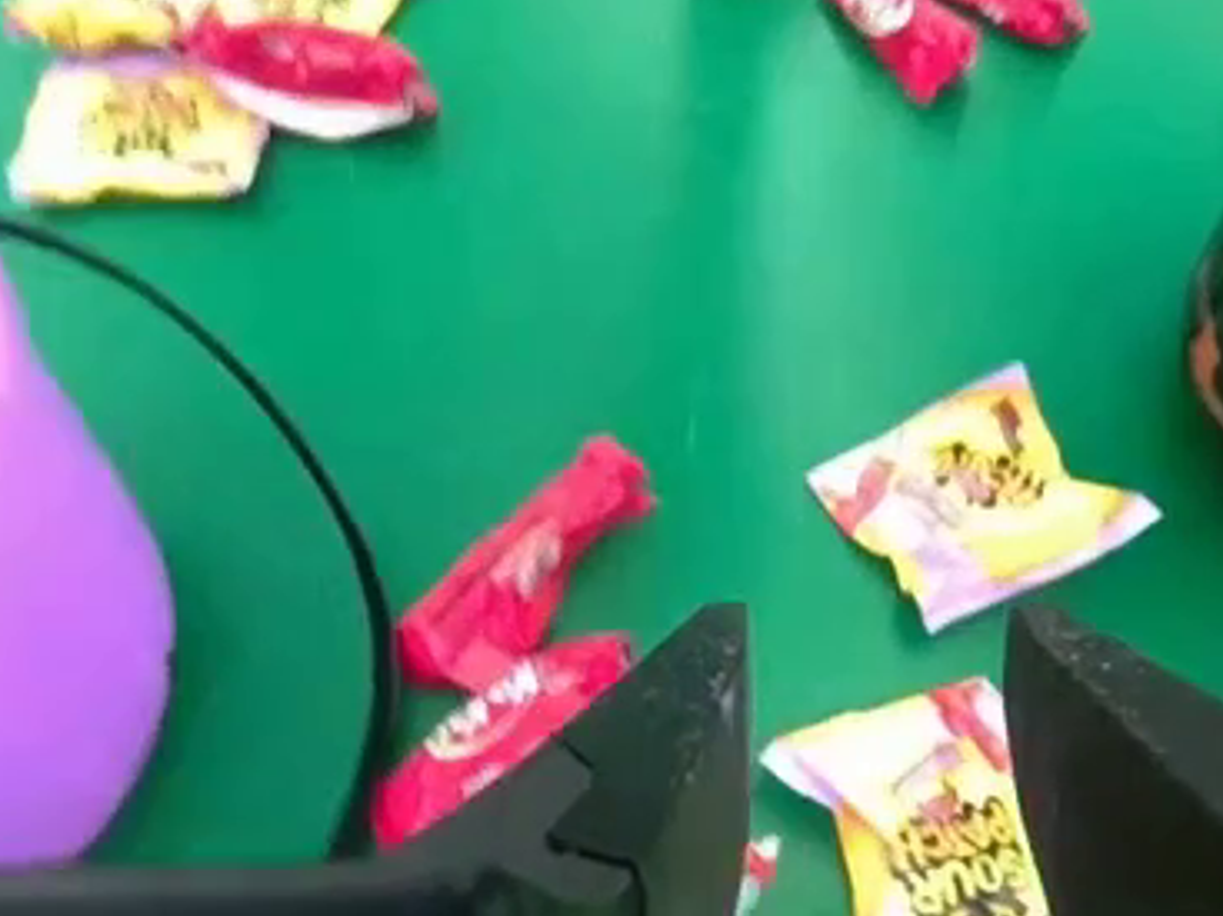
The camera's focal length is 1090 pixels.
Query: is the yellow packet at pixel (134, 131) thinner than 4cm across
Result: No
Query: Which one's further back, the yellow packet at pixel (134, 131) or the red packet at pixel (478, 621)?
Result: yellow packet
Query: Find the distance between the red candy at pixel (491, 734) and the camera. I need it in centimetres. Just the number.
Result: 27.0
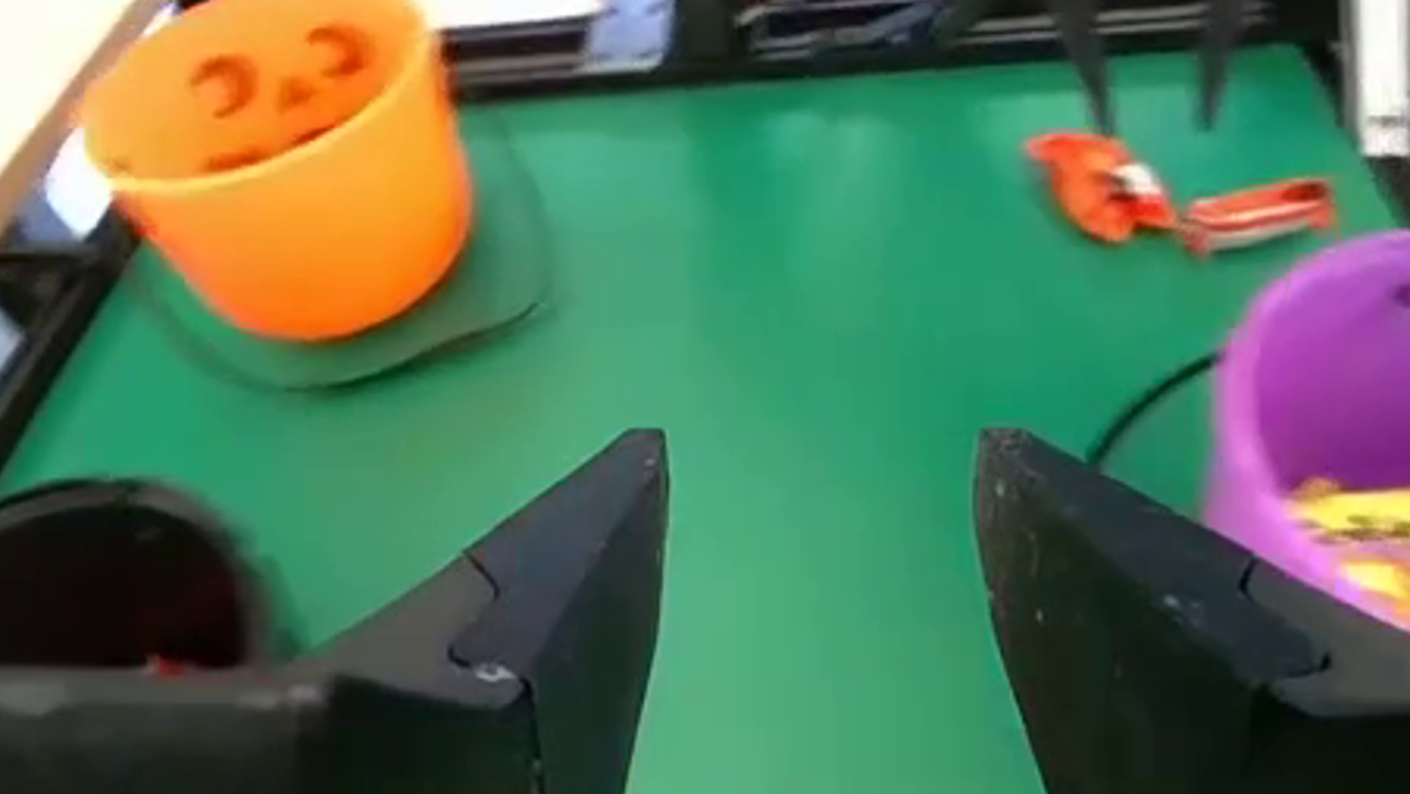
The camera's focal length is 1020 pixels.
Query: is the orange bucket at pixel (270, 114) thinner than 6.2cm across
Result: No
Query: Which one's further back, the black bucket at pixel (82, 573) or the orange bucket at pixel (270, 114)?
Result: orange bucket
